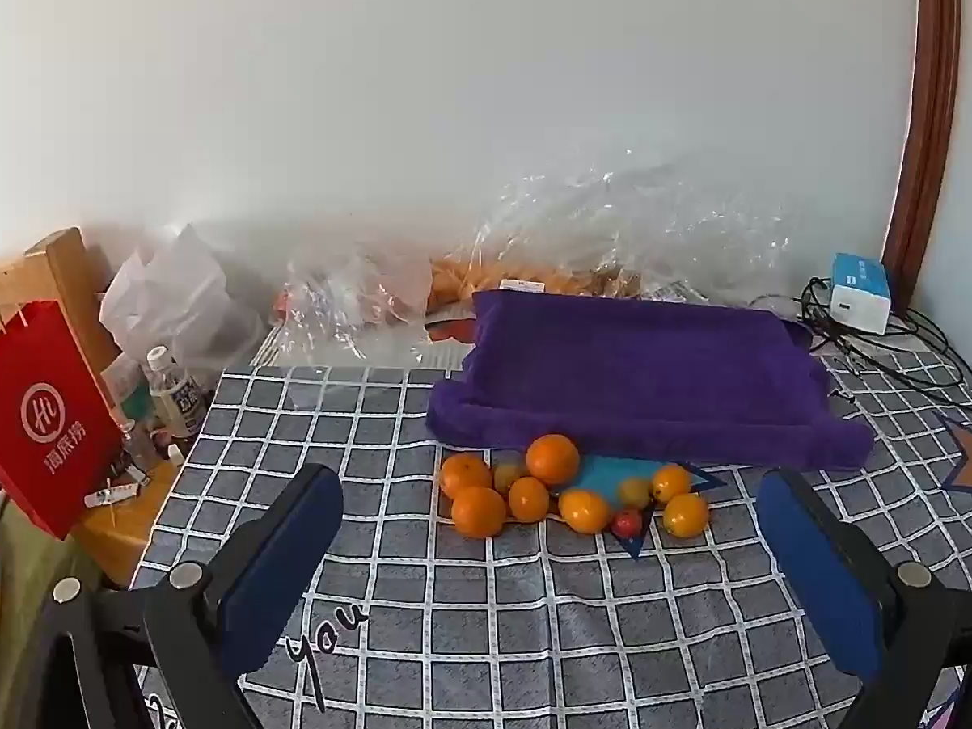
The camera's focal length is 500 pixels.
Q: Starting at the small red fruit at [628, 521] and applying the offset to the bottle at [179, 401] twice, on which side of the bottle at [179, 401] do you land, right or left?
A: Left.
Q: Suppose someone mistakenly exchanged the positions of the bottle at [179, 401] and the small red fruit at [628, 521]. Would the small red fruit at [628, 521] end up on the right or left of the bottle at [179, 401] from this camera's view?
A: Left.
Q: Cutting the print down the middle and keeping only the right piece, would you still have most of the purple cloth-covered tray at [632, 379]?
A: Yes.
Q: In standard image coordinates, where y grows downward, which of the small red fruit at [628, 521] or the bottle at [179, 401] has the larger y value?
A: The small red fruit.
